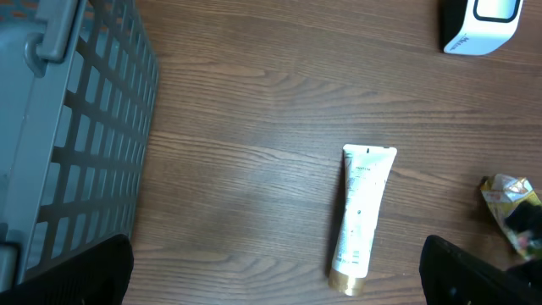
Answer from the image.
The tube lies to the gripper's right.
The axial distance from the jaws to the tube is 28.5 cm.
